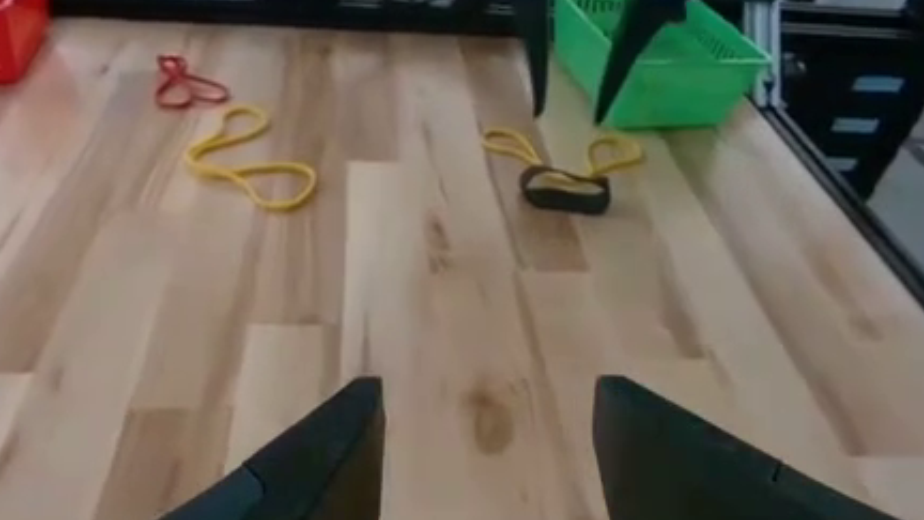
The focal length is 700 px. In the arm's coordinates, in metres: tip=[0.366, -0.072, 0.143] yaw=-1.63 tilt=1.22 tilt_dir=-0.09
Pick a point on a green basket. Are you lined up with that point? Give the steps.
Green basket: at (698, 67)
Going straight down, the gripper lands: below the picture
Gap right in the picture ≈ 0.174 m
Gap up in the picture ≈ 0.378 m
Picture right, in the arm's axes = (cos(yaw), sin(yaw)) = (cos(-1.63), sin(-1.63)) = (-0.059, -0.998)
Picture up, in the arm's axes = (-sin(yaw), cos(yaw)) = (0.998, -0.059)
Move = gap right · picture right + gap up · picture up = 0.174 · (-0.059, -0.998) + 0.378 · (0.998, -0.059) = (0.367, -0.196) m
Target = tip + move = (0.366, -0.072) + (0.367, -0.196) = (0.733, -0.268) m
Length of the move = √(0.367² + (-0.196)²) = 0.416 m
Lined up (within 0.02 m)? 0.416 ≥ 0.02, so no
